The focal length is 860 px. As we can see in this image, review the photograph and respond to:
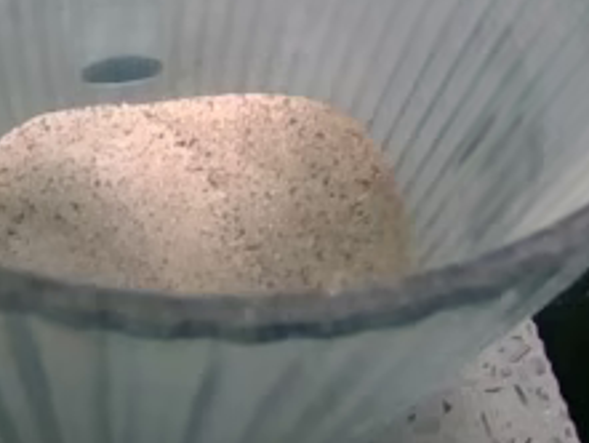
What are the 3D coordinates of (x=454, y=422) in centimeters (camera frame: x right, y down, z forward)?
(2.6, 3.5, 16.0)

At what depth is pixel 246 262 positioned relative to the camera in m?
0.161

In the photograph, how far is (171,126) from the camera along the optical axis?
0.170 meters

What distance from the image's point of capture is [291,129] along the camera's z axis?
6.76 inches

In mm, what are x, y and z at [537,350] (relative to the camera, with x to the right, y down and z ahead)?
(42, 23, 170)

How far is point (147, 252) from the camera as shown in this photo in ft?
0.516

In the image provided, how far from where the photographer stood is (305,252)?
0.164m

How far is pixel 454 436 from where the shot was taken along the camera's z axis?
0.521 feet

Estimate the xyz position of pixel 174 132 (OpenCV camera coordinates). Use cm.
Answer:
(-2.4, -1.8, 16.9)

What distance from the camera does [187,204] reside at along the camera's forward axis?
0.163 m

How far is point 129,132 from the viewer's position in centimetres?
16.8

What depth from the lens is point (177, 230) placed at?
0.160m
